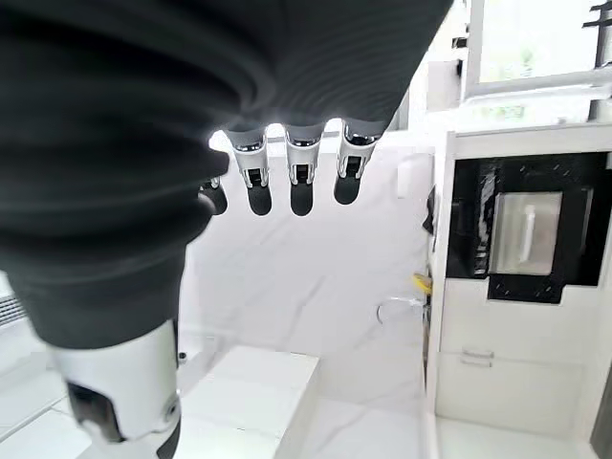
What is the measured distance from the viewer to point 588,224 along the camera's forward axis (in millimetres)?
1109

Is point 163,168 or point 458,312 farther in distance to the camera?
point 458,312

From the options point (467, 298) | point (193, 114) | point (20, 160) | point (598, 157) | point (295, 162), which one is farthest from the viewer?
point (467, 298)

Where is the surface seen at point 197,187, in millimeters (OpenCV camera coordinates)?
(-23, -14, 74)

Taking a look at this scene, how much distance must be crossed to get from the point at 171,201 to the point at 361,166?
12.5 cm

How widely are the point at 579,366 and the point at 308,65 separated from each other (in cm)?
194.2

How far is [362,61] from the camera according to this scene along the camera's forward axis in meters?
0.081

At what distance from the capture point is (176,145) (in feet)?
0.212

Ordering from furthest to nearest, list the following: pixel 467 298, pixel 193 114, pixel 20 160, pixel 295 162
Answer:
pixel 467 298 > pixel 295 162 > pixel 193 114 > pixel 20 160

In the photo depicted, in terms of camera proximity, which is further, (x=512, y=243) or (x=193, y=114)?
(x=512, y=243)

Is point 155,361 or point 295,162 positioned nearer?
point 155,361

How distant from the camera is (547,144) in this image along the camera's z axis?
1.079 m

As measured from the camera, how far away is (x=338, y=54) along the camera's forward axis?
7.7 cm

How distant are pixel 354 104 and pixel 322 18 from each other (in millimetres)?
35

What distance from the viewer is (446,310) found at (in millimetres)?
1523

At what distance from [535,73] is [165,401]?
1.685m

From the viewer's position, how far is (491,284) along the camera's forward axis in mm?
1405

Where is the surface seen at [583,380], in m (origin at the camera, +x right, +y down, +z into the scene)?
(1.352, 0.625, 1.375)

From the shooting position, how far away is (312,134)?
0.420 feet

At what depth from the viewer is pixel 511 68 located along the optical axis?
4.008ft

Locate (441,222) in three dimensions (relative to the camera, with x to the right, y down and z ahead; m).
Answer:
(0.692, -0.103, 1.392)

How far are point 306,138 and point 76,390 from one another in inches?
4.54

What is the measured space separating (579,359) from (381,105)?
188.7cm
